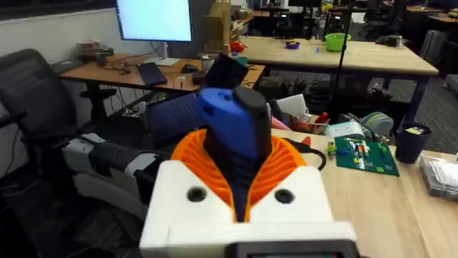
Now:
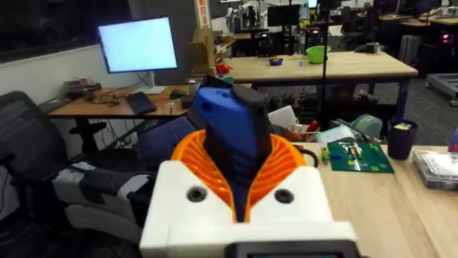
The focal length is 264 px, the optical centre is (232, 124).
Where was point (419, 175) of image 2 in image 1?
[424, 182]
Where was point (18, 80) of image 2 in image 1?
[32, 37]
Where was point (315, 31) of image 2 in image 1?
[337, 16]
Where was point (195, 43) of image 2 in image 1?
[211, 17]
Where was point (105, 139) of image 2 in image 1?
[114, 105]
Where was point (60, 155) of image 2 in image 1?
[70, 118]
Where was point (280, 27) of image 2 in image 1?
[301, 8]
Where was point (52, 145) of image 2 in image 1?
[62, 106]
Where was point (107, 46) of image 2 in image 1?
[122, 12]
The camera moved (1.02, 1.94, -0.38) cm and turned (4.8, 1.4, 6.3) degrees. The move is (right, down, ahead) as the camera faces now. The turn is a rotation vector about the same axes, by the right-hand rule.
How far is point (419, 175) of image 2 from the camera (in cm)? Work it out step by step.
Match in image 1: (424, 182)
Lens distortion: small
Without the rotation = (424, 182) rotated by (-4.8, -1.4, -6.3) degrees = (424, 183)
Shift in y = 183 - 175 = 8 px, too small to triangulate
Depth ≈ 71.8 cm
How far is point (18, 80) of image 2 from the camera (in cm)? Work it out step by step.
Match in image 1: (32, 37)
Lens distortion: small
Without the rotation = (32, 37) rotated by (-4.8, -1.4, -6.3) degrees = (19, 82)
Shift in y = 82 - 80 = 2 px, too small to triangulate
Depth ≈ 182.7 cm
